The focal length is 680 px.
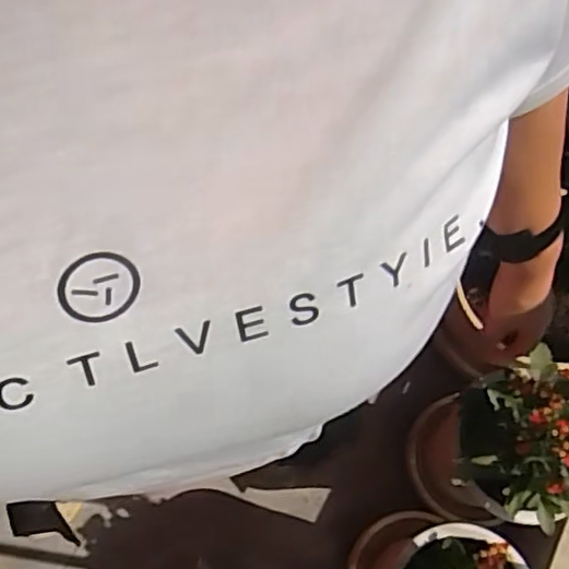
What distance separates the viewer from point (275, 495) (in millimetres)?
1380

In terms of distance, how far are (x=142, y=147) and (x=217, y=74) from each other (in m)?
0.029

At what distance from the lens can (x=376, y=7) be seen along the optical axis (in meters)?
0.187

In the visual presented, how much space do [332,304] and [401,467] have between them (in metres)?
1.168

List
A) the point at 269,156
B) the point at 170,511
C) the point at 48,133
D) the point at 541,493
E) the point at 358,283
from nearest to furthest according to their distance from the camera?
the point at 48,133, the point at 269,156, the point at 358,283, the point at 541,493, the point at 170,511

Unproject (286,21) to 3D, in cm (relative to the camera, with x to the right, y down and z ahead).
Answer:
(0.1, -7.1, 18.0)

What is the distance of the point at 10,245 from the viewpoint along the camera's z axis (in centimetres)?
18.9

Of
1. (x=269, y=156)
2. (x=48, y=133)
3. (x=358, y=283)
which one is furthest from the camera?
(x=358, y=283)

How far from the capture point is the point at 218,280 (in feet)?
0.706

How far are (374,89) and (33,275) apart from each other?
0.370 ft

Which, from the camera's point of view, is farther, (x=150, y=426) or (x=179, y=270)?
(x=150, y=426)

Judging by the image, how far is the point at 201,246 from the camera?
20.8 centimetres

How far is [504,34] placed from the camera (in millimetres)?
211

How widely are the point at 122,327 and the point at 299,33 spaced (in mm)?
103

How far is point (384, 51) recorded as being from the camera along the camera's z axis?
0.642 feet

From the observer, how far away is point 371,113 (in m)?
0.202

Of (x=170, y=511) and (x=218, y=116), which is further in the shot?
(x=170, y=511)

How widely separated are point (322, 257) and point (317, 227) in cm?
1.2

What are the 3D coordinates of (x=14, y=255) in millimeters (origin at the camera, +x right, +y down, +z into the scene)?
(-75, -8, 191)

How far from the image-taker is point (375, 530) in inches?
51.05

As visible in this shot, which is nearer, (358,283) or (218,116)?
(218,116)

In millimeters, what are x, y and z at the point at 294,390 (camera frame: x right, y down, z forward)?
(4, 38, 254)

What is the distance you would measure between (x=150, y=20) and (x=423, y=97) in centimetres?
8.6
